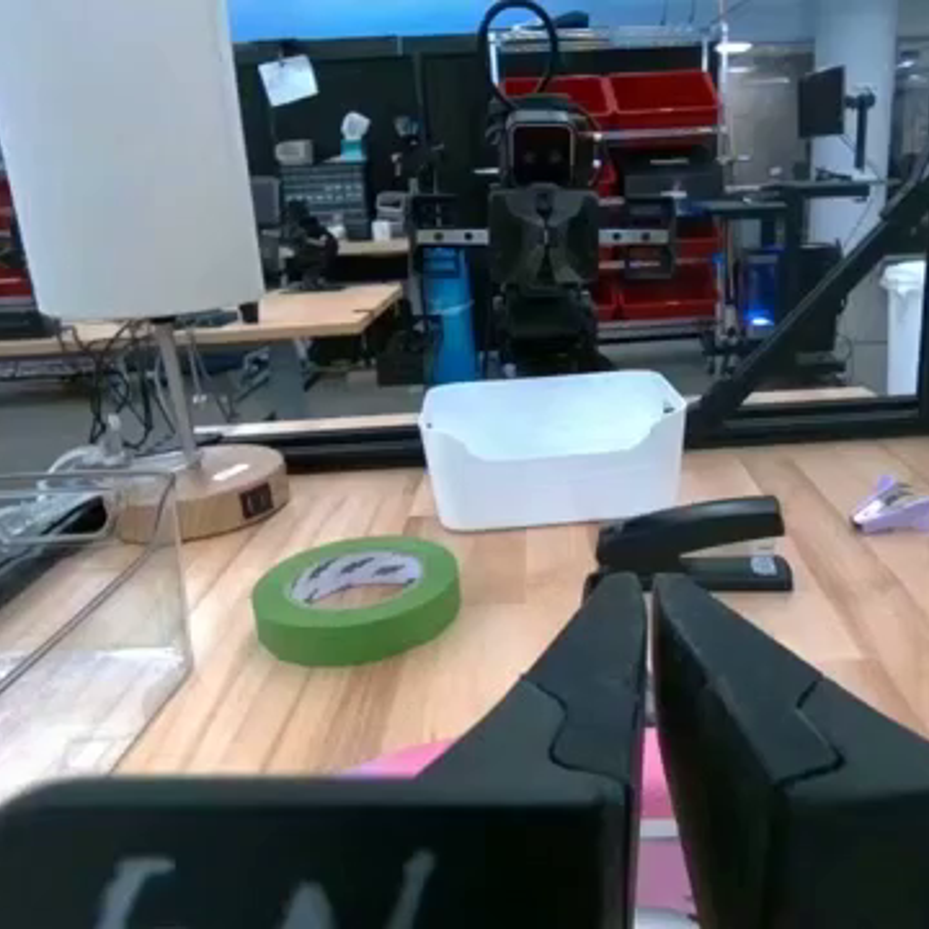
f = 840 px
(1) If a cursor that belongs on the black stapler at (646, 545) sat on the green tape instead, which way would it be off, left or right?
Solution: Left.
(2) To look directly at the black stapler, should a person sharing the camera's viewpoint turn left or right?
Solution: Right.
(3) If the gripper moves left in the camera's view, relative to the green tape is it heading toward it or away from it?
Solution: Toward it.
